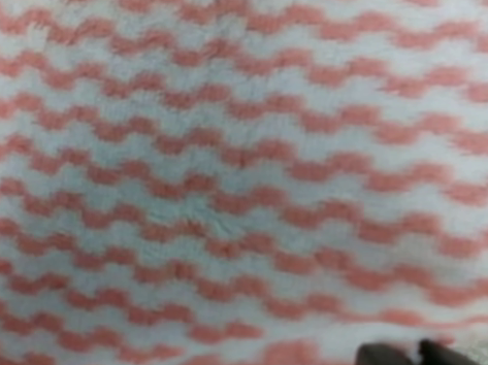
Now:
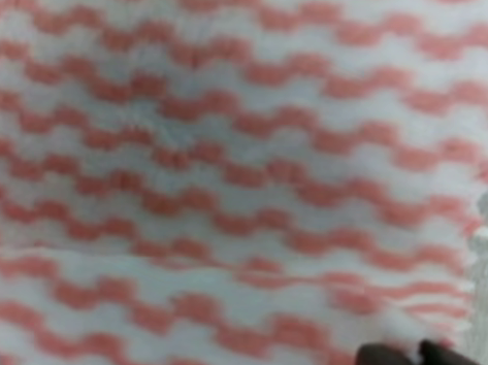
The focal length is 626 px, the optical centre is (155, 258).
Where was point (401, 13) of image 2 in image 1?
[436, 113]
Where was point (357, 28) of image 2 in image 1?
[395, 128]
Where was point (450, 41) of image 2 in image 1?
[485, 137]
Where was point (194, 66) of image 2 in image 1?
[242, 165]
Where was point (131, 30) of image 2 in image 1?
[183, 135]
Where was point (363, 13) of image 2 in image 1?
[400, 114]
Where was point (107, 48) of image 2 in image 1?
[162, 152]
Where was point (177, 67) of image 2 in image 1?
[227, 167]
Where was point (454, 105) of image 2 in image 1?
out of view
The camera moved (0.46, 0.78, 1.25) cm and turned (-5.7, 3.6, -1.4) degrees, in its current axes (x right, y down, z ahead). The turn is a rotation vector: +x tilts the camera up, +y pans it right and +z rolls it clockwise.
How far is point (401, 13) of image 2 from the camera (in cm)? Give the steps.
Match in image 1: (436, 113)
Lens distortion: small
With the camera's turn undone = (436, 113) rotated by (5.7, -3.6, 1.4) degrees = (401, 57)
Shift in y = 57 - 13 = 44 px
Pixels from centre = 57 - 258 = -201 px
Depth = (focal length * move down - pixels from centre * move ahead) / shift = (626 * 0.78 - (-201) * 1.25) / 44 = (488.28 - (-251.25)) / 44 = 739.53 / 44 = 16.8 cm
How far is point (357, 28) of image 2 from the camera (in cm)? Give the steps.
Match in image 1: (395, 128)
Lens distortion: small
With the camera's turn undone = (395, 128) rotated by (5.7, -3.6, 1.4) degrees = (360, 71)
Shift in y = 71 - 28 = 43 px
Pixels from centre = 71 - 258 = -187 px
Depth = (focal length * move down - pixels from centre * move ahead) / shift = (626 * 0.78 - (-187) * 1.25) / 43 = (488.28 - (-233.75)) / 43 = 722.03 / 43 = 16.8 cm
